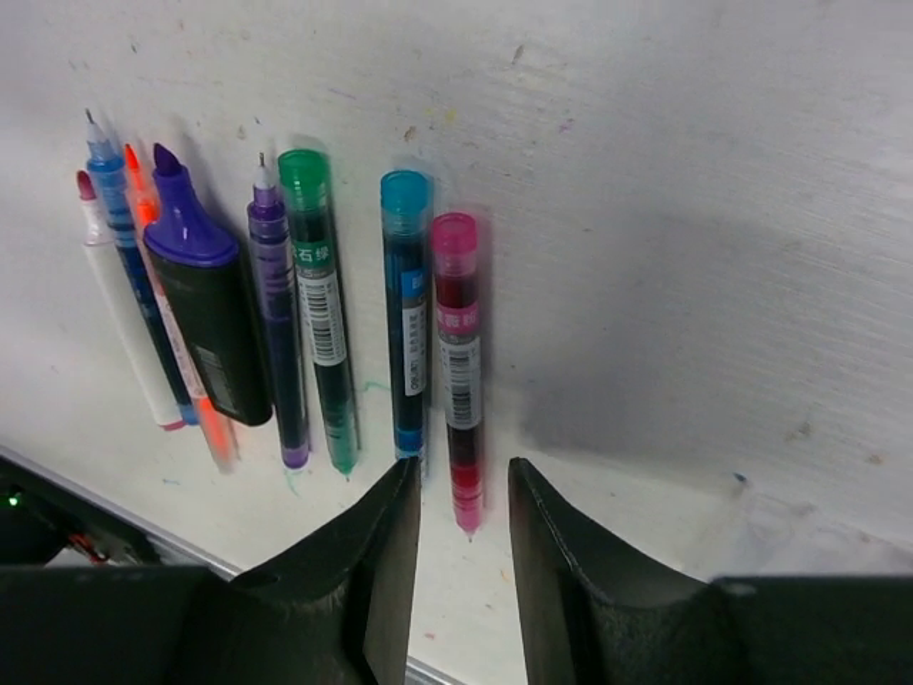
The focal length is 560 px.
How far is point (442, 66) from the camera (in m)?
0.099
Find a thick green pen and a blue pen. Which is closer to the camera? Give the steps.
Thick green pen: at (303, 167), depth ≈ 12.0 cm
Blue pen: at (106, 164), depth ≈ 14.4 cm
Comparison: 12.0 < 14.4
Closer to the camera: thick green pen
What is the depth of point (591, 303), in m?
0.119
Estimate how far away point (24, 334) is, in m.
0.253
